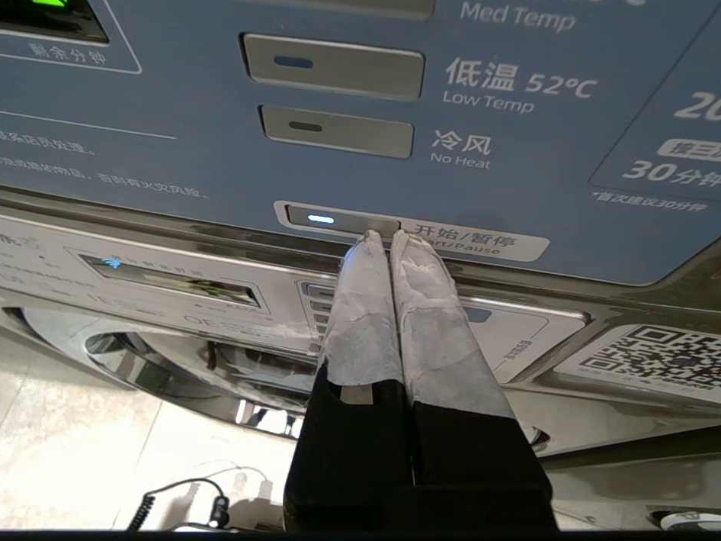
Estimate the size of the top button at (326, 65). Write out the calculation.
Real size: about 2.7 cm
Endpoints: (245, 56), (422, 77)
Size in pixels = sqrt((422 - 245)^2 + (77 - 56)^2) = 178 px
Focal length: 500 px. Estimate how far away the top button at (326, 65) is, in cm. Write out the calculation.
Depth = focal length * real size / size in pixels = 500 * 2.7 / 178 = 7.6 cm
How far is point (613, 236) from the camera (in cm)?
10.4
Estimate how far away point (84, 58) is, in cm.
8.5
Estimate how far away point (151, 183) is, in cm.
11.9
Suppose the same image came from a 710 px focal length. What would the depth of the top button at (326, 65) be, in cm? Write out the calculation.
Depth = focal length * real size / size in pixels = 710 * 2.7 / 178 = 10.8 cm
